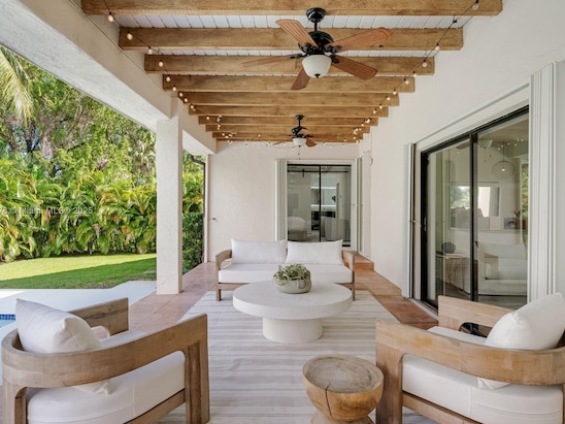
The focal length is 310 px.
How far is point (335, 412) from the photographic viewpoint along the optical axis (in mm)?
1508

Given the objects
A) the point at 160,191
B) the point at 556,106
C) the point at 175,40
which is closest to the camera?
the point at 556,106

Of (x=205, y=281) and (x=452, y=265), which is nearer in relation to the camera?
(x=452, y=265)

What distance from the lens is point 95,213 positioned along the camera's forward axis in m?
7.96

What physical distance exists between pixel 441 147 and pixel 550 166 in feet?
6.70

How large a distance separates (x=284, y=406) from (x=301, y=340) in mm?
977

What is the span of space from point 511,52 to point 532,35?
21 cm

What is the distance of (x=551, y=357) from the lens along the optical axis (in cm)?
136

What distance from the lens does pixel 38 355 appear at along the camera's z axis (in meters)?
1.36

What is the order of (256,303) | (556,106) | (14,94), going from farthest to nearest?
(14,94) → (256,303) → (556,106)

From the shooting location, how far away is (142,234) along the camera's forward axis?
8.40 m

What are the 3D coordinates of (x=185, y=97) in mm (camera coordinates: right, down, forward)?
(-1556, -1833, 5026)

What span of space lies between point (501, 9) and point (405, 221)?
2627 mm

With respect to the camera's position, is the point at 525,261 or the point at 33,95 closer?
the point at 525,261

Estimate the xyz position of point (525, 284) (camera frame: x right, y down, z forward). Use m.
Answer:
(2.11, 0.63, 2.64)

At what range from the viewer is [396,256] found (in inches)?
203

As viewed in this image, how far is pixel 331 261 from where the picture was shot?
469 centimetres

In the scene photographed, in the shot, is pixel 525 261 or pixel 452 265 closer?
pixel 525 261

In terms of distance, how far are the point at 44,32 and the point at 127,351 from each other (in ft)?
8.24

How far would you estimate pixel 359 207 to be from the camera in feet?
24.2

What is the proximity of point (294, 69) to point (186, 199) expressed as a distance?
5.72m

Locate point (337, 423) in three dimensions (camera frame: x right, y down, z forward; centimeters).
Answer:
(28, 108, 159)

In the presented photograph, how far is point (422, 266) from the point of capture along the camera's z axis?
446 cm
